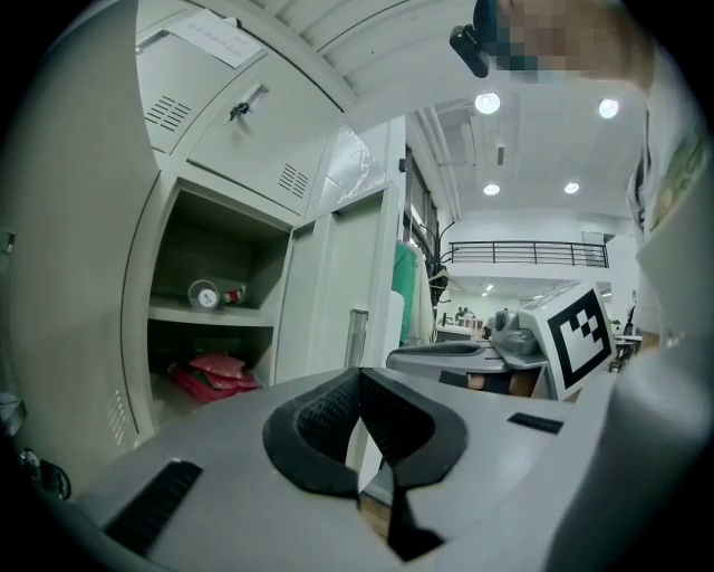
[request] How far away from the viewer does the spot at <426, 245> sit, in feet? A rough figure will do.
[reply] 13 feet.
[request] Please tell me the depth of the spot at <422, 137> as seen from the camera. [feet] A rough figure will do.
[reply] 10 feet.
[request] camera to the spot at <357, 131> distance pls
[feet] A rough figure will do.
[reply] 4 feet.
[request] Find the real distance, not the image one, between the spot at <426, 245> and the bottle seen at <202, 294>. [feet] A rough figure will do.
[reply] 14 feet.
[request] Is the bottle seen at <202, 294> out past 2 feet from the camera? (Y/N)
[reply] N.
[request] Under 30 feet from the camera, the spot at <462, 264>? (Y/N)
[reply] Y.
